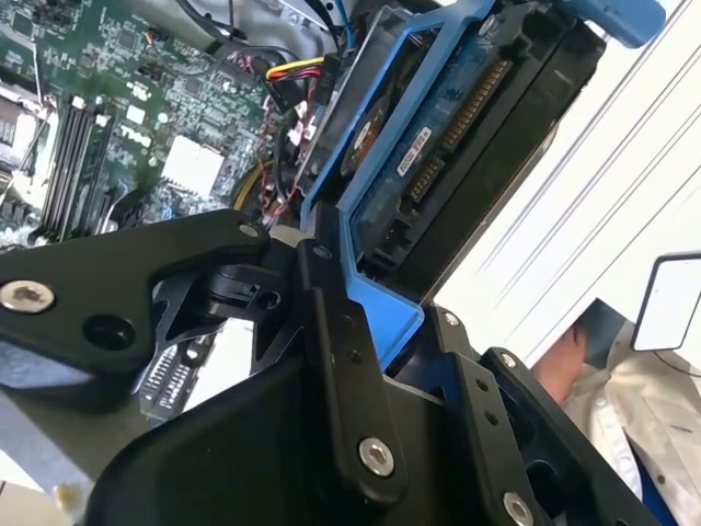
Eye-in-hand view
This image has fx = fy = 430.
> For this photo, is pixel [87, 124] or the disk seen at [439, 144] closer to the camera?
disk seen at [439, 144]
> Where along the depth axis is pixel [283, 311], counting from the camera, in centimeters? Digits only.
10.7
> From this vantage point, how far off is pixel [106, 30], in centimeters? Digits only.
34.1
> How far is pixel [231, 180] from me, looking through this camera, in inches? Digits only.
15.6
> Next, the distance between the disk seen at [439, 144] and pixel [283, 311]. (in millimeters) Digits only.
62
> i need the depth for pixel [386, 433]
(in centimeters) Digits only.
6.9
